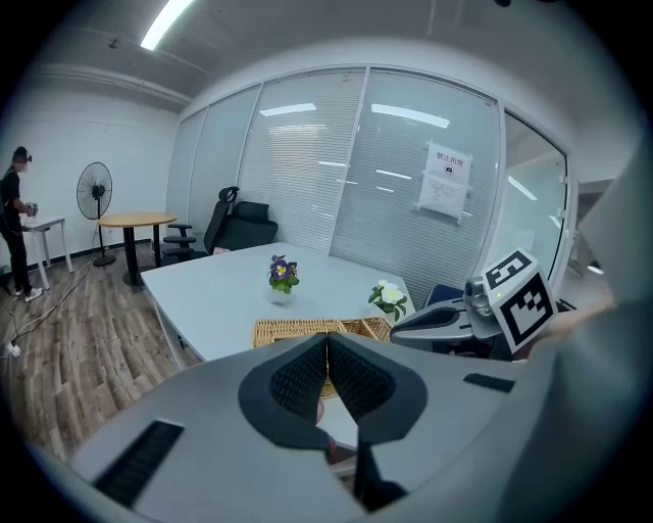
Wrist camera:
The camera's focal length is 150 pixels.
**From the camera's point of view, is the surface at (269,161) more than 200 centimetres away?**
No

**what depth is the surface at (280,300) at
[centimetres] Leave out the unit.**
49.1

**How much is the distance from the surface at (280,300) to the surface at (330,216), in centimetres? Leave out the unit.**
80.2

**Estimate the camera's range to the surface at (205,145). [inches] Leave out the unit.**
56.9

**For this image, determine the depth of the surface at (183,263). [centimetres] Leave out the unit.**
55.4

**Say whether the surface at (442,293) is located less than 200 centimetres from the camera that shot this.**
Yes

